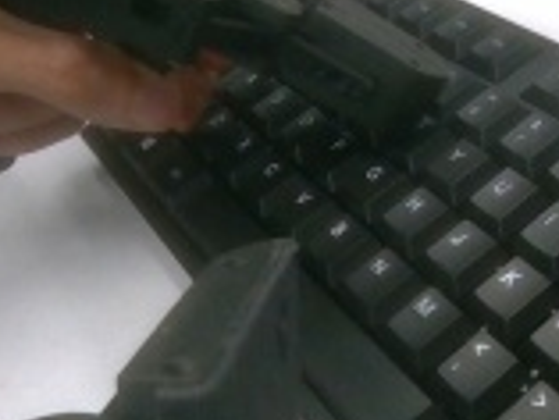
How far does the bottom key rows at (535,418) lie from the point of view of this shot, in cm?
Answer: 14.7
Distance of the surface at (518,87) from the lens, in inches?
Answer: 8.7
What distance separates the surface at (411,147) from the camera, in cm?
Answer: 21.7
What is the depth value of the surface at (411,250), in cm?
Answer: 19.4
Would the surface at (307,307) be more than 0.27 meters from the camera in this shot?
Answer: No
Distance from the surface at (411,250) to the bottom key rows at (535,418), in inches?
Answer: 2.3
